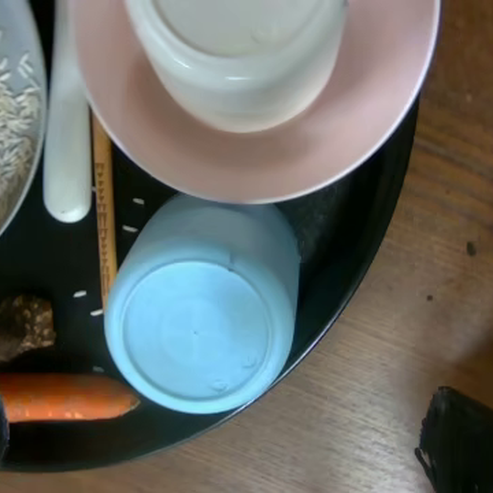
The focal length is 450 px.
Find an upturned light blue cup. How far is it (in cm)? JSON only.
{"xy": [203, 321], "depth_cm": 13.7}
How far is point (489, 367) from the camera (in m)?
0.212
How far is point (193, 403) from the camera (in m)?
0.144
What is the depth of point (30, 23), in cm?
17.8
